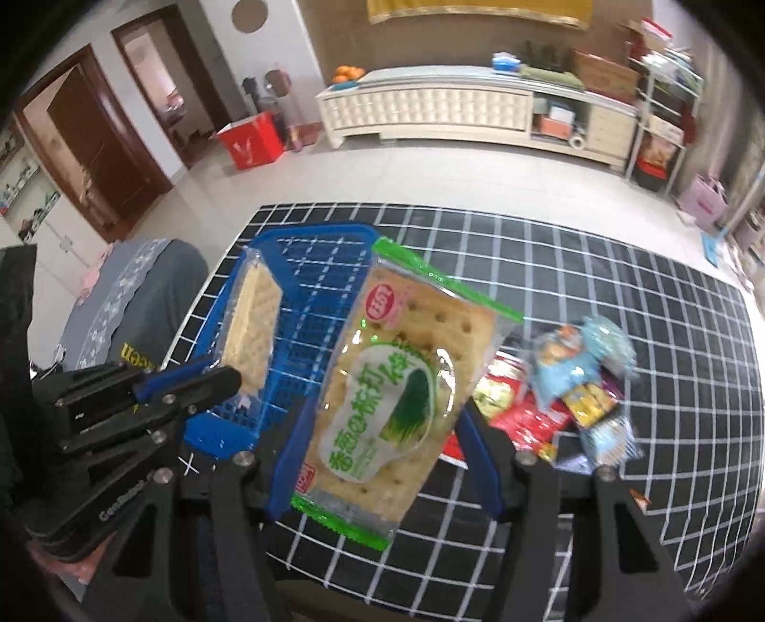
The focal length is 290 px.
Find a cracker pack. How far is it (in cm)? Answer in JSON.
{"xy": [418, 339], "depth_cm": 11.0}
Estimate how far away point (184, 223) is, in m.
1.59
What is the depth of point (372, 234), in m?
0.29
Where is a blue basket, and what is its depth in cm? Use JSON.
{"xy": [320, 266], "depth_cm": 45.4}
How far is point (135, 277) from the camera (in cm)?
61.9
